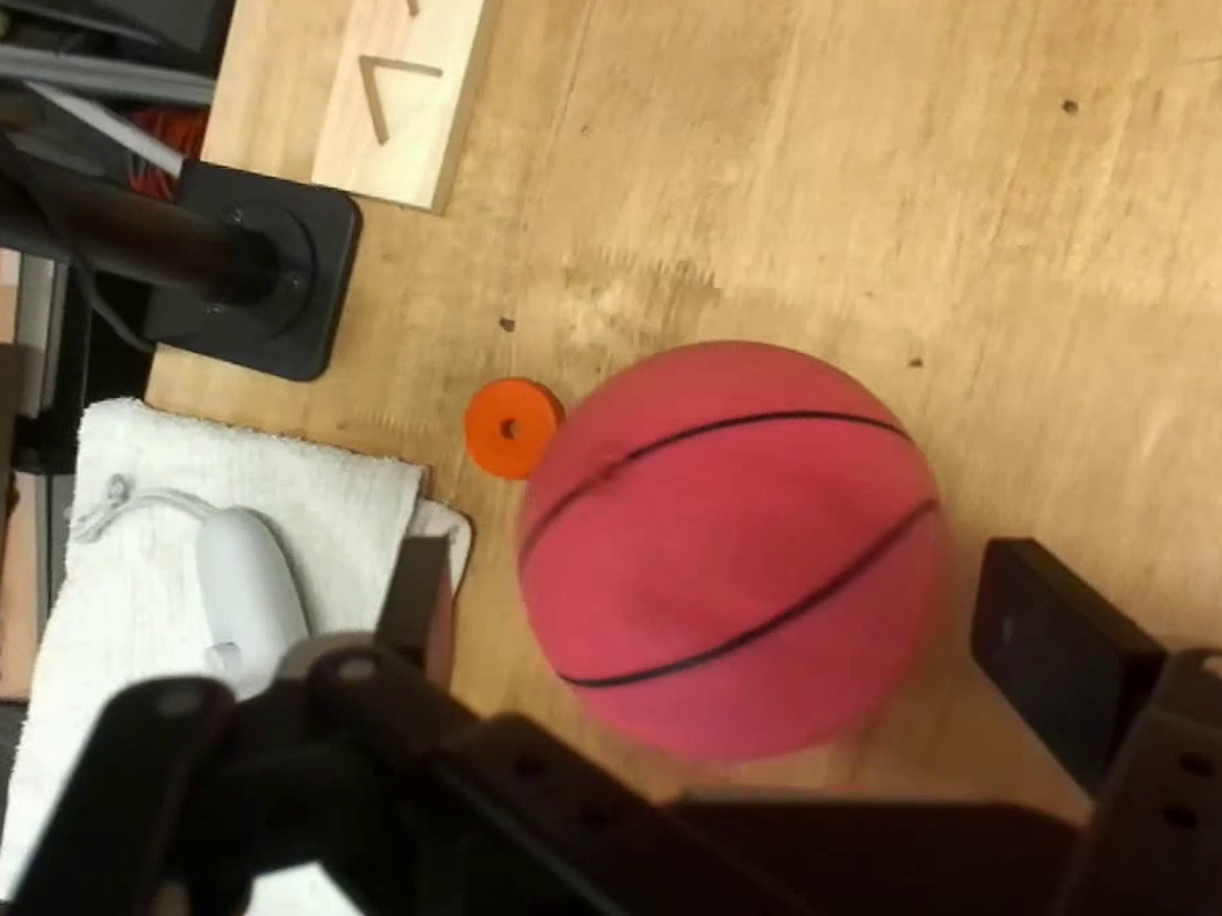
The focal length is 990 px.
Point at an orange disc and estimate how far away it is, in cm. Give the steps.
Pixel: (493, 443)
Edge pixels: (481, 471), (532, 380)
Size in the image = √((532 - 481)² + (471 - 380)²) = 104 px
Physical size ≈ 3.8 cm
Distance = focal length · physical size / size in the image = 990 · 3.8 / 104 = 36.2 cm
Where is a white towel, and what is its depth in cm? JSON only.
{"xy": [121, 617], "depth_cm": 40.5}
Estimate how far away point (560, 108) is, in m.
0.37
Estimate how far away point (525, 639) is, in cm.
37.3
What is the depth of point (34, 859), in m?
0.09
